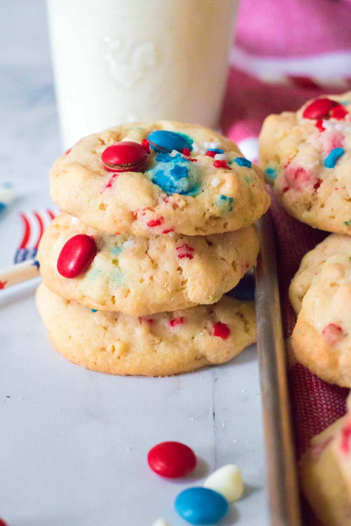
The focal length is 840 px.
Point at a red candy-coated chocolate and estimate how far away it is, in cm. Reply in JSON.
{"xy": [171, 460], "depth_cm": 22.5}
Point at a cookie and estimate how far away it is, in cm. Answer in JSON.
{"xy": [148, 267], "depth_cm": 24.4}
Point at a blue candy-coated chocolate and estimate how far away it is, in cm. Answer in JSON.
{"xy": [169, 141], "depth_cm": 25.6}
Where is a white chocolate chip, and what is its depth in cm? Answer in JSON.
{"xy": [226, 482], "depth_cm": 22.0}
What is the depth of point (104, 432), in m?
0.237
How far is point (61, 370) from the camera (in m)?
0.258
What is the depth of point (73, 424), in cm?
23.9
